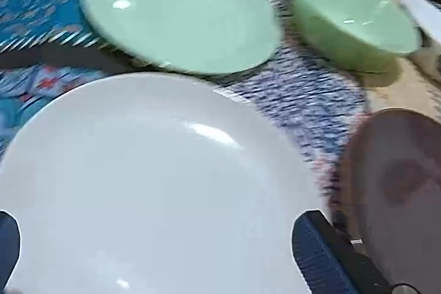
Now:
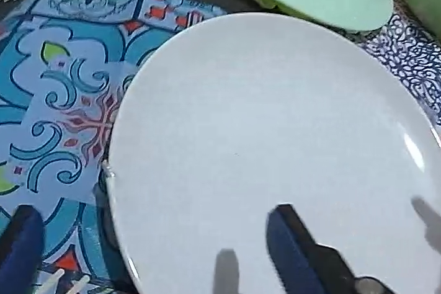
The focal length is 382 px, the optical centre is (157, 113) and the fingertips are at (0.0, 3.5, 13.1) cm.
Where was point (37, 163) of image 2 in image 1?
out of view
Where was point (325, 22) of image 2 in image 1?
[195, 72]
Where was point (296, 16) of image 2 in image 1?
[165, 71]
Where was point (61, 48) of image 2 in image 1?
out of view
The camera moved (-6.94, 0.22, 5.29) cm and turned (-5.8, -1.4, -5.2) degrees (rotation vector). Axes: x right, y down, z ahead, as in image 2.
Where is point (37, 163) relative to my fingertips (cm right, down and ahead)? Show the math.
In image 1: out of view, so can't triangulate
Estimated depth ≈ 15.6 cm
Right of the camera ≈ -5.1 cm
Down from the camera ≈ 2.1 cm
Offset = (right, down, depth) − fingertips = (-5.1, 2.1, 15.6) − (0.0, 3.5, 13.1) = (-5.1, -1.4, 2.5) cm
Between the fingers? no
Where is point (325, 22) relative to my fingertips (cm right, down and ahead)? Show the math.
In image 1: (195, 72)
Lens distortion: too large to triangulate
Estimated depth ≈ 22.3 cm
Right of the camera ≈ 10.7 cm
Down from the camera ≈ -5.8 cm
Offset = (right, down, depth) − fingertips = (10.7, -5.8, 22.3) − (0.0, 3.5, 13.1) = (10.7, -9.3, 9.2) cm
Between the fingers? no
